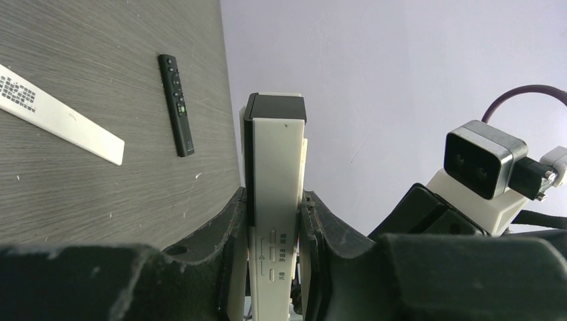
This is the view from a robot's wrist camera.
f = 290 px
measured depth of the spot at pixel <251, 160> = 10.8 centimeters
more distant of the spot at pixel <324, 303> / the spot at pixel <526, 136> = the spot at pixel <526, 136>
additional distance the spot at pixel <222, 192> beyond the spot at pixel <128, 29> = 28.3 centimeters
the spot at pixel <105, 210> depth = 27.6 centimeters
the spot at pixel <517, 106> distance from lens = 75.4 centimeters
